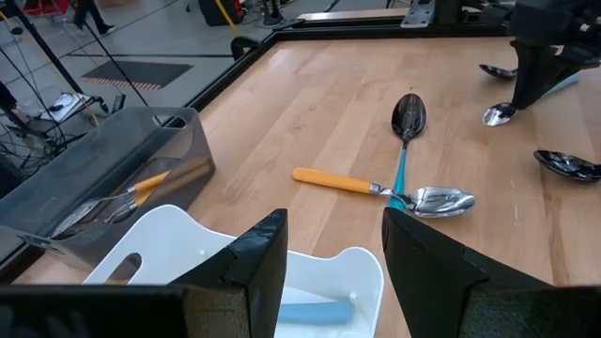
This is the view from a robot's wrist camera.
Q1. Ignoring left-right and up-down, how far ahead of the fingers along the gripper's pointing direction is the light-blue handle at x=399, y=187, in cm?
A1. Estimated 19.7 cm.

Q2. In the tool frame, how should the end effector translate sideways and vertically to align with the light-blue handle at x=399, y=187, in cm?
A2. To center the light-blue handle at x=399, y=187 on the tool axis, the gripper moves 9.0 cm to the right and 6.9 cm down.

